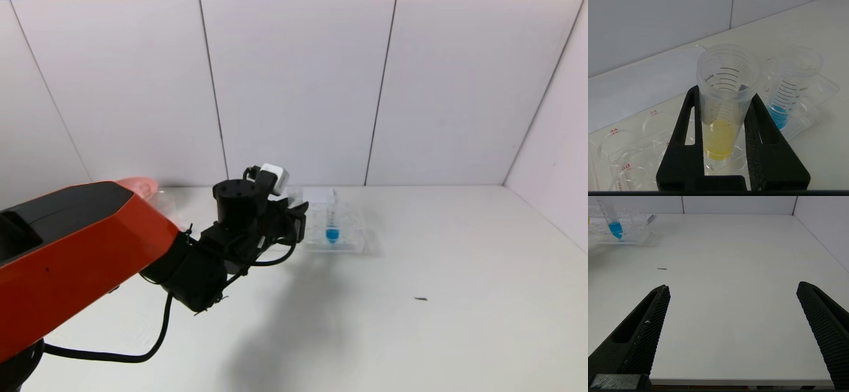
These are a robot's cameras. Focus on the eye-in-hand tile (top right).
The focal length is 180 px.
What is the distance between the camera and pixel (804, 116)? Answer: 25.5 centimetres
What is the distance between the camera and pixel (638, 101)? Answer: 25.3 centimetres
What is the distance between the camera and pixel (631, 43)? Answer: 29.0 centimetres
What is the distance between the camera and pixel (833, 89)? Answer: 29.2 centimetres
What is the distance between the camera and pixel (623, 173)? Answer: 18.8 centimetres
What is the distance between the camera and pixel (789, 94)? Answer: 15.3 centimetres
